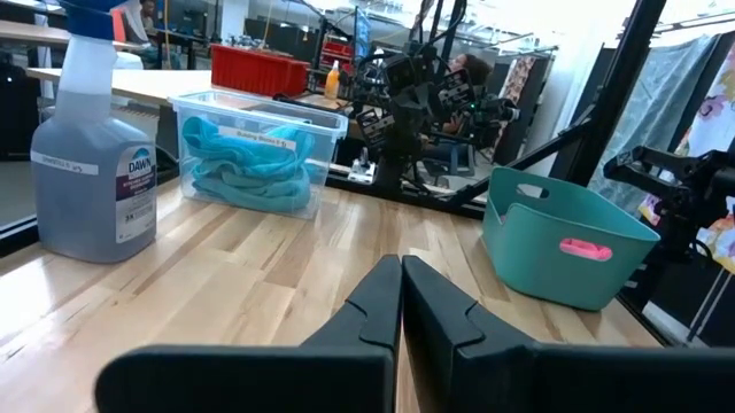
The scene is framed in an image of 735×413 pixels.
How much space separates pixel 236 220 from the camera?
0.54 metres

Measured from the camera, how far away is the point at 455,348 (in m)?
0.06

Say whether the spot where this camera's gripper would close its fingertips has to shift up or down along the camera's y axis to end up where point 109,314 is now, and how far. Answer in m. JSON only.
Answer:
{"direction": "down", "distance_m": 0.072}

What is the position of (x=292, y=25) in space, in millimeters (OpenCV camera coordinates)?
(-887, -2091, 4202)

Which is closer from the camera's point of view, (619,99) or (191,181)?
(191,181)

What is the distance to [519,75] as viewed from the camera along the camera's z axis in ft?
16.83

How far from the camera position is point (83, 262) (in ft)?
1.23

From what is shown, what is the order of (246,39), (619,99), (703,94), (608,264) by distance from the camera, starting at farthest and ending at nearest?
(246,39) → (703,94) → (619,99) → (608,264)

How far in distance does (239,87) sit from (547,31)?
442.0 centimetres

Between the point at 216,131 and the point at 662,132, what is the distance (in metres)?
3.04

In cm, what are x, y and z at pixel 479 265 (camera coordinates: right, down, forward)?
(16.7, 8.5, 56.8)

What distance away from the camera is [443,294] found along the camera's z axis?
0.08m

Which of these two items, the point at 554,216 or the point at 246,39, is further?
the point at 246,39

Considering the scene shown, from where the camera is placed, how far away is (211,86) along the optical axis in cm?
195.7

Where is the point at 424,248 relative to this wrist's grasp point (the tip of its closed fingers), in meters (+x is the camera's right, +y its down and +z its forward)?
(0.075, 0.042, 0.476)

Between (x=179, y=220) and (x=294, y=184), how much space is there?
167 millimetres

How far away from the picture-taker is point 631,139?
288.1 cm

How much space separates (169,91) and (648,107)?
10.312 feet

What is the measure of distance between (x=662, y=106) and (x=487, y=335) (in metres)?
3.28

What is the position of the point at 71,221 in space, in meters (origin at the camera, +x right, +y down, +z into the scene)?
(-0.291, 0.012, 0.359)

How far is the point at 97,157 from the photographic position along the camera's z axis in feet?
1.12

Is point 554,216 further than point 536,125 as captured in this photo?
No

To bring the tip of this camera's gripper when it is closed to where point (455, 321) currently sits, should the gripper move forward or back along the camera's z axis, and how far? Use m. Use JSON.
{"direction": "back", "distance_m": 0.043}

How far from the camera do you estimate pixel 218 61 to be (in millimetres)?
2024

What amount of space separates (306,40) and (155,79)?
110.45 inches

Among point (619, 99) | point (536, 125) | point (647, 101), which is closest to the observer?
point (619, 99)

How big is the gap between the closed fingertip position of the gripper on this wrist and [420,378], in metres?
0.03
